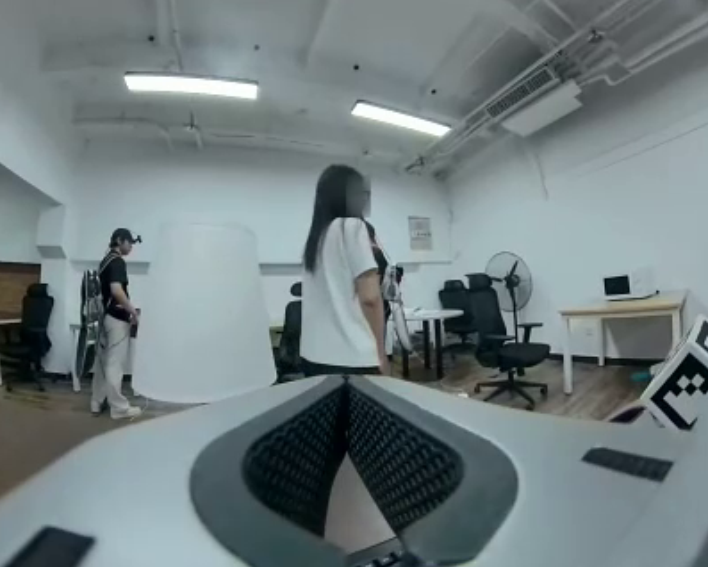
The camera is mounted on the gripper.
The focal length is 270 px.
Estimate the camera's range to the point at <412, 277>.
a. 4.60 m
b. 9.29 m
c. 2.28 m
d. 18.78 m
a

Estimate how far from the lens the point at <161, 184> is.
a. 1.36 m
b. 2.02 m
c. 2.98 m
c

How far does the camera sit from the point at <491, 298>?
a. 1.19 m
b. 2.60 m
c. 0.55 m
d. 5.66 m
b

